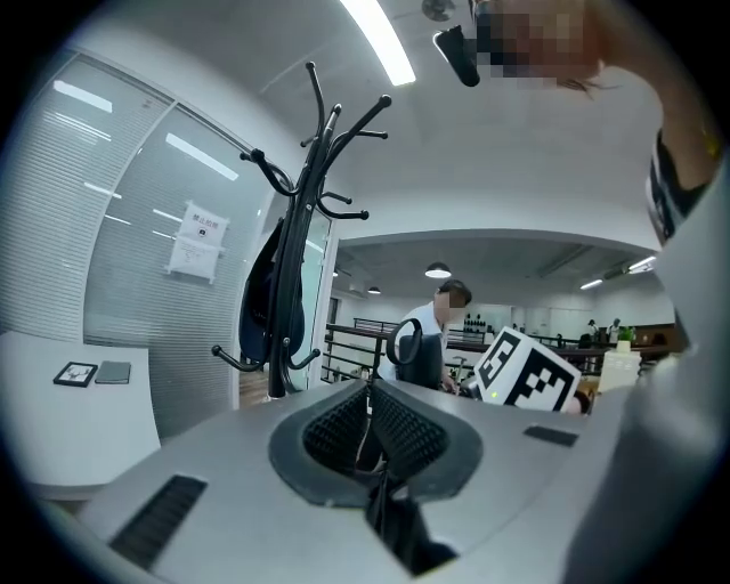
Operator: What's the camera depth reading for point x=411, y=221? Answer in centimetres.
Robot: The distance from the camera to point x=411, y=221 is 187.4cm.
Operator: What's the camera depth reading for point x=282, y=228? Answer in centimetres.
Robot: The distance from the camera to point x=282, y=228 is 30.9cm.
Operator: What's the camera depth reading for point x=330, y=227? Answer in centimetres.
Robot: The distance from the camera to point x=330, y=227 is 223.0cm.
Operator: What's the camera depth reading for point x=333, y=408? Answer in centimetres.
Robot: The distance from the camera to point x=333, y=408 is 6.9cm.
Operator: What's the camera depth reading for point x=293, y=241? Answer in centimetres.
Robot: The distance from the camera to point x=293, y=241 is 29.7cm.
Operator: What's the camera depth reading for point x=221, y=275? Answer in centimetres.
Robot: The distance from the camera to point x=221, y=275 is 108.8cm.
